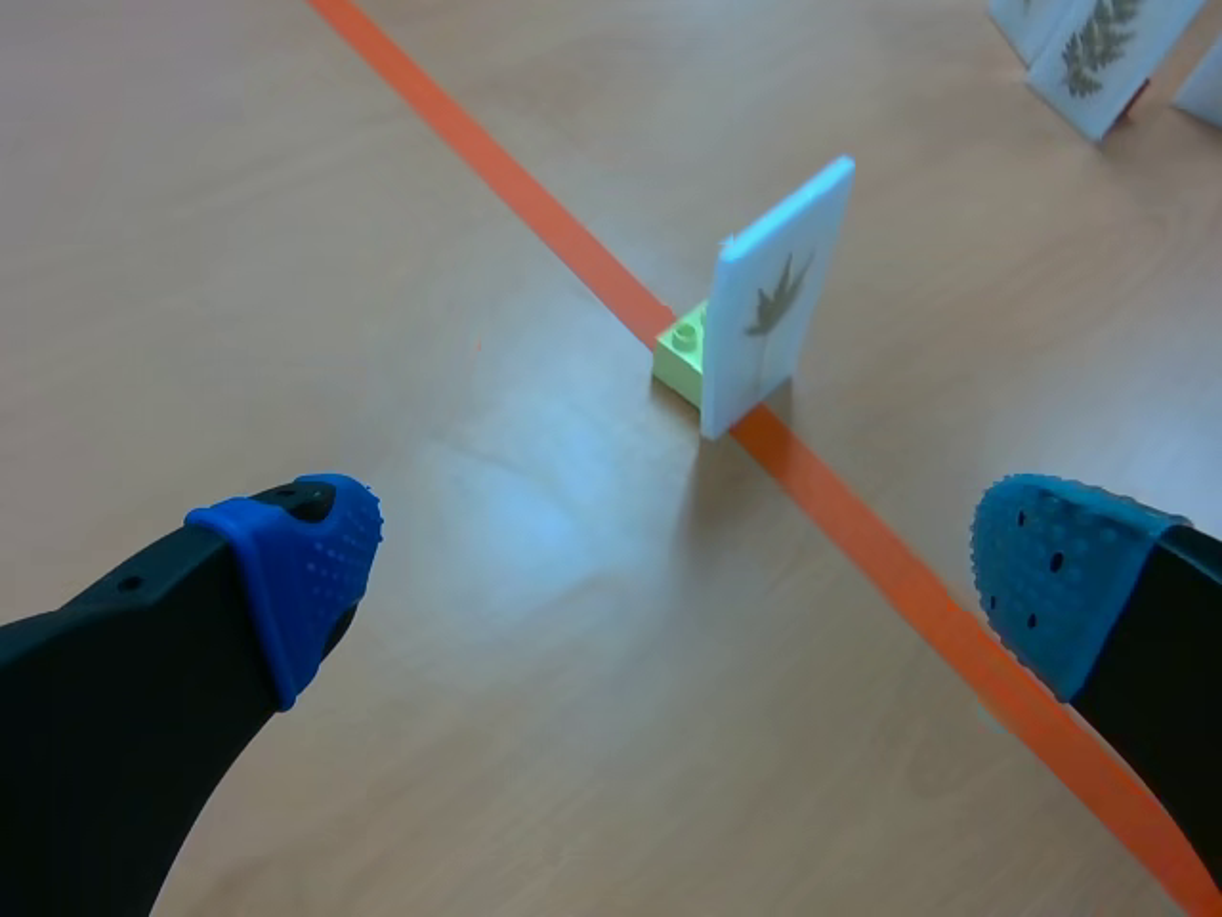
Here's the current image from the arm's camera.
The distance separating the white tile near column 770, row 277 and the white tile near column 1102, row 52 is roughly 26.8 cm.
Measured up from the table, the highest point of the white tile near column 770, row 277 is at 8.0 cm.
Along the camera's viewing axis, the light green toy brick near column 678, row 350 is 25.8 cm out.
